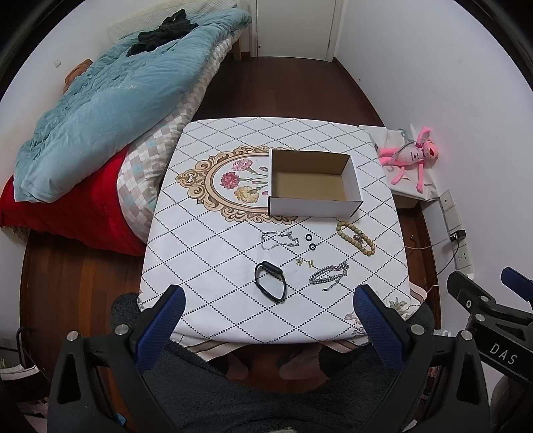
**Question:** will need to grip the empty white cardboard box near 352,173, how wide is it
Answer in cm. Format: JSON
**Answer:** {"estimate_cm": 19.4}

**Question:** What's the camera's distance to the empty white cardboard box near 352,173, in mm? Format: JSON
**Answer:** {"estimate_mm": 392}

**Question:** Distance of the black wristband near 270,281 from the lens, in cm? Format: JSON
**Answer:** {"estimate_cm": 36.1}

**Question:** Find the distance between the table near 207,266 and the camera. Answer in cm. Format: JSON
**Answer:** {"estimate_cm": 37.0}

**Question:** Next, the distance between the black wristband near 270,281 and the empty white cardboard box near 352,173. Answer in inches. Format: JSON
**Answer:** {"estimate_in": 10.7}

